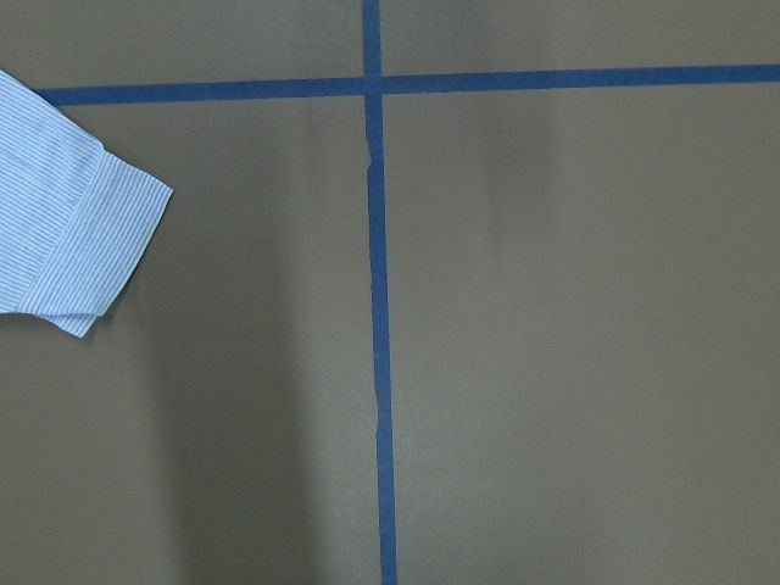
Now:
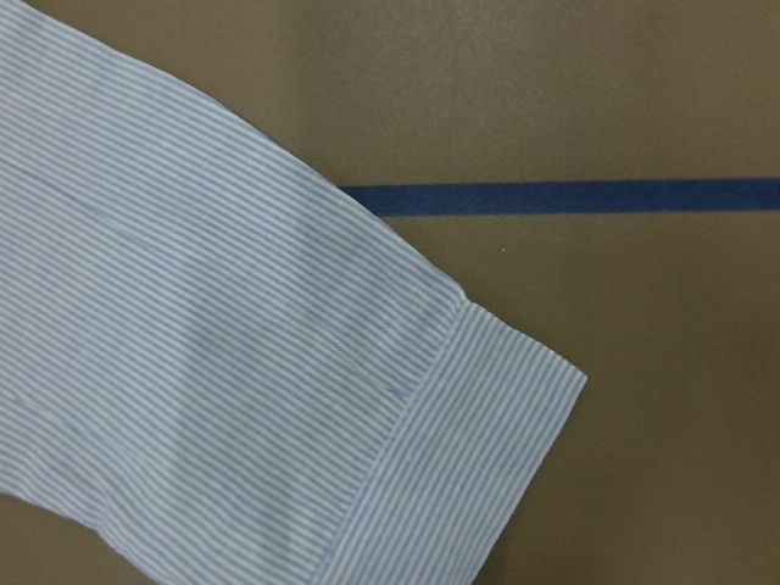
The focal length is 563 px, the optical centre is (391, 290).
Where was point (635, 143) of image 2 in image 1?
[190, 64]
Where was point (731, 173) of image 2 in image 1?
[240, 80]
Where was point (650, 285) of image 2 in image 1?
[200, 141]
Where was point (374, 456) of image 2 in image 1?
[59, 235]
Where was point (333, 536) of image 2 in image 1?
[36, 274]
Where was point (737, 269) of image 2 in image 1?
[244, 132]
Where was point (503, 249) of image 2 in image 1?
[123, 123]
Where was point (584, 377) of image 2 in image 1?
[171, 190]
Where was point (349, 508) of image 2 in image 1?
[45, 260]
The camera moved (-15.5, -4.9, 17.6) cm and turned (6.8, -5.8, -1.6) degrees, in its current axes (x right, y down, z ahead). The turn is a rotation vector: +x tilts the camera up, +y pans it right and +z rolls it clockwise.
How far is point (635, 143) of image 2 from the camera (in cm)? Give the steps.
In image 1: (190, 64)
Lens distortion: small
With the camera's turn undone = (190, 64) rotated by (-6.8, 5.8, 1.6) degrees = (264, 139)
Disparity in x = 264 − 635 = -371 px
Pixels from centre = 264 − 391 = -127 px
Depth = (focal length × move right − pixels from centre × move ahead) / disparity = (563 × (-15.5) − (-127) × 17.6) / (-371) = (-8726.5 − (-2235.2)) / (-371) = -6491.3 / (-371) = 17.5 cm
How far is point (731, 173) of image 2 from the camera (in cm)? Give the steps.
In image 1: (240, 80)
Lens distortion: small
With the camera's turn undone = (240, 80) rotated by (-6.8, 5.8, 1.6) degrees = (309, 154)
Disparity in x = 309 − 731 = -422 px
Pixels from centre = 309 − 391 = -82 px
Depth = (focal length × move right − pixels from centre × move ahead) / disparity = (563 × (-15.5) − (-82) × 17.6) / (-422) = (-8726.5 − (-1443.2)) / (-422) = -7283.3 / (-422) = 17.3 cm
